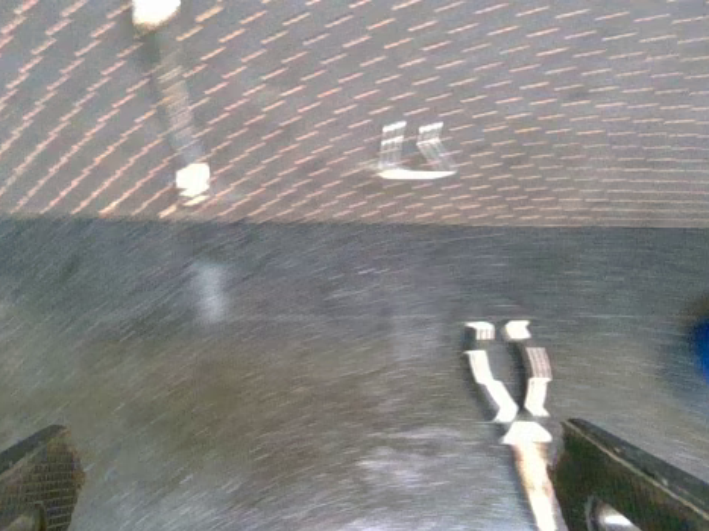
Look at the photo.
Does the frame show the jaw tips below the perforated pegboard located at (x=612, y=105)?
Yes.

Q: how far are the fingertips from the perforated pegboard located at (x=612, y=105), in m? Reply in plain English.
Straight-line range from the fingertips to the perforated pegboard located at (x=612, y=105): 0.376 m.

